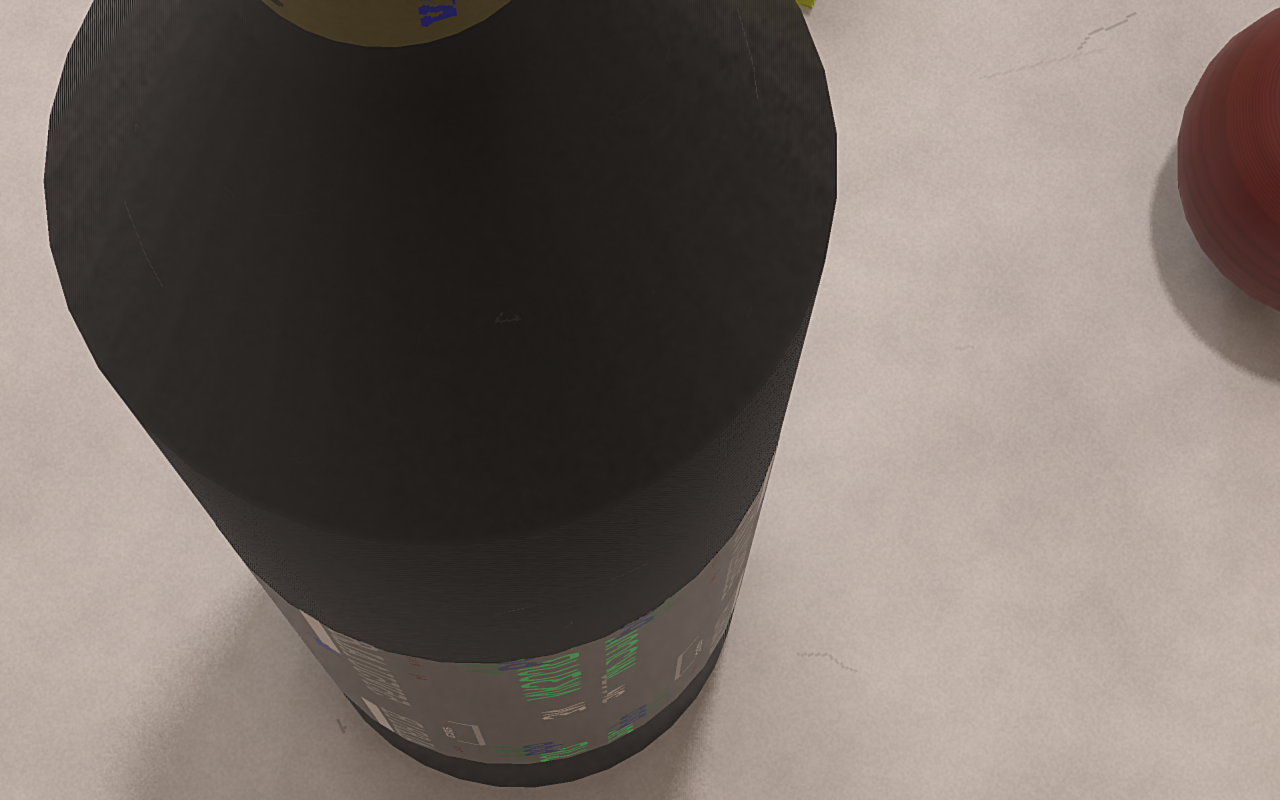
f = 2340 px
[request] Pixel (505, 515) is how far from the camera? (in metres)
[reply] Around 0.246 m.
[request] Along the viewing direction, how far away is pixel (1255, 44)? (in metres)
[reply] Around 0.461 m.
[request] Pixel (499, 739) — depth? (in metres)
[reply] Around 0.401 m.
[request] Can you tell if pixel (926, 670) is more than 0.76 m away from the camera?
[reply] No.
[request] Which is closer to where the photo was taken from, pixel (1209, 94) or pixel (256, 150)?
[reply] Pixel (256, 150).
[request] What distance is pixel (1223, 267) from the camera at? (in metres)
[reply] Around 0.473 m.
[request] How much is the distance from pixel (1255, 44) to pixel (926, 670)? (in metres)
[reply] Around 0.141 m.
